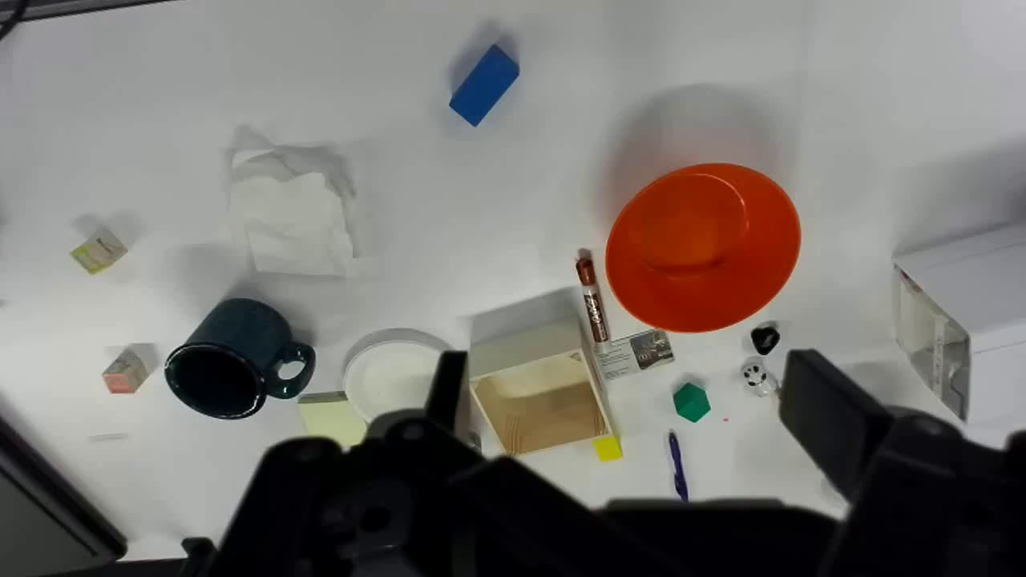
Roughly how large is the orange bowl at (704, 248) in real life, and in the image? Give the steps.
True span ≈ 17.5 cm
Opposite edges: (605, 248), (799, 248)
Span in the image = 799 - 605 = 194 px
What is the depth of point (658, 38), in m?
0.493
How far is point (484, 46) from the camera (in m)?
0.502
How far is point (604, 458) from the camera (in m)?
0.737
